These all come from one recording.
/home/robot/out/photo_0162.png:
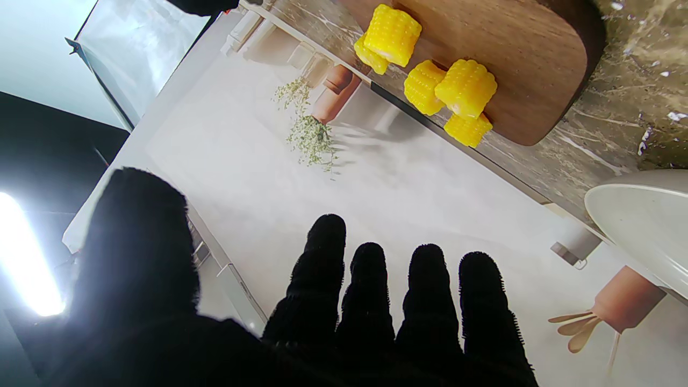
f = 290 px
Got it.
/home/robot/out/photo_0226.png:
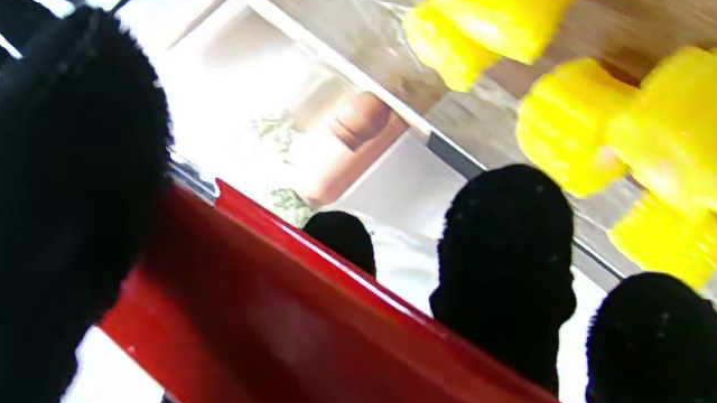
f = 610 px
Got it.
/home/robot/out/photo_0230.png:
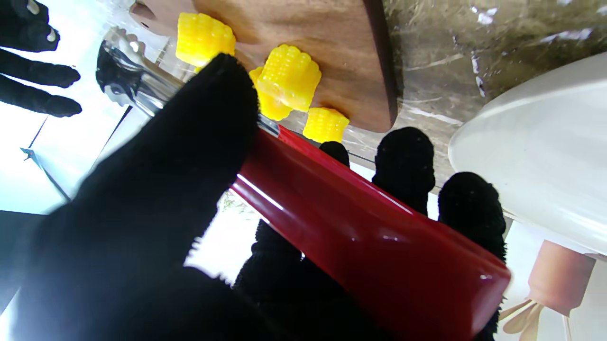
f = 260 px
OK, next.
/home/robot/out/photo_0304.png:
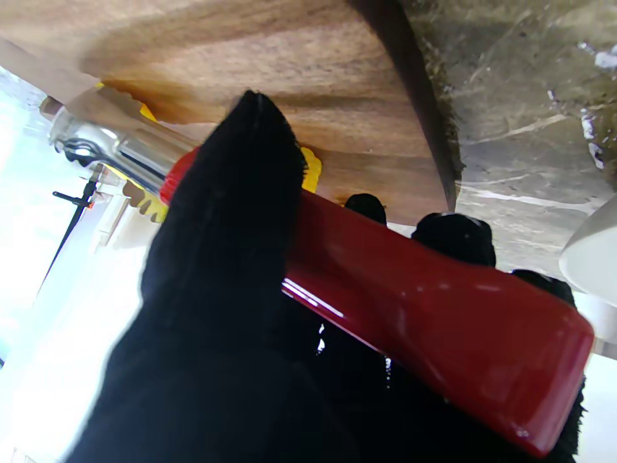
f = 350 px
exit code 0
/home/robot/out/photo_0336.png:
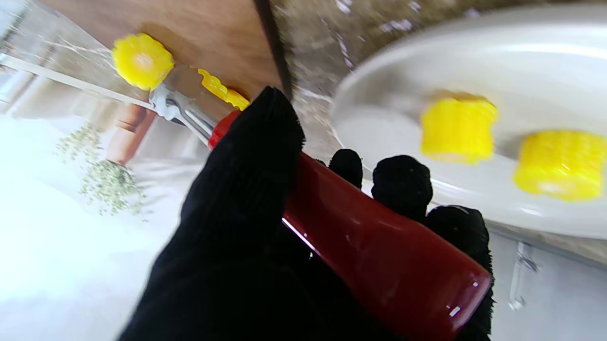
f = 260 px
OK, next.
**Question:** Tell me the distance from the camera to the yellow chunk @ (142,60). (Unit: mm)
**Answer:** around 228 mm

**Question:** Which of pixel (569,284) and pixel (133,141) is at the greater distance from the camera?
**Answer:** pixel (133,141)

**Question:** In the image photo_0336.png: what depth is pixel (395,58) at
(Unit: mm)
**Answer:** around 124 mm

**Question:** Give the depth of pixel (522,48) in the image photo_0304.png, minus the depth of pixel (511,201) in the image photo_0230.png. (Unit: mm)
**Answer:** -129 mm

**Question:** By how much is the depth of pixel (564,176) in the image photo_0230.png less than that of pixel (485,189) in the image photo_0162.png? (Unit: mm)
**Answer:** 414 mm

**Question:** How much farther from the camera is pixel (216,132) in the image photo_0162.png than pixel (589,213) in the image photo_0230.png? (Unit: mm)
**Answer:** 728 mm

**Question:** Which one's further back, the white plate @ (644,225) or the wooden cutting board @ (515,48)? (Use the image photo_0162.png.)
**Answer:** the white plate

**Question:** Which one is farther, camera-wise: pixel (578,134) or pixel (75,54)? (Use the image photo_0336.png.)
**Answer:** pixel (75,54)

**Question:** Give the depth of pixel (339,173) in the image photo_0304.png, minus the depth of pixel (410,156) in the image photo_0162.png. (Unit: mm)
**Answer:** -473 mm

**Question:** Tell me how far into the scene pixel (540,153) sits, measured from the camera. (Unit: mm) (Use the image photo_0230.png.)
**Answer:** around 178 mm

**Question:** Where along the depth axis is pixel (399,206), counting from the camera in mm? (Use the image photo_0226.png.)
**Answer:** around 716 mm

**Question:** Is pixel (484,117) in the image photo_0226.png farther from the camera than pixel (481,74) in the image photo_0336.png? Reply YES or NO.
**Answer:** YES

